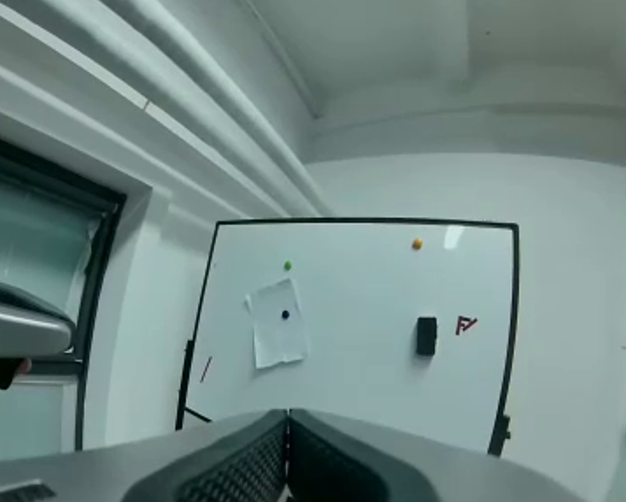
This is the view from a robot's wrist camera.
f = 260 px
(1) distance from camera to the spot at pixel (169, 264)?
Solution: ~120.4 centimetres.
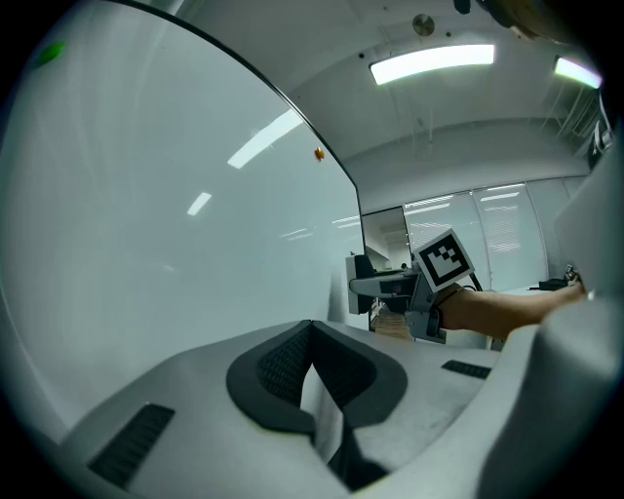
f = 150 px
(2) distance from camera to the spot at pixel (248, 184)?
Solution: ~14.8 centimetres.
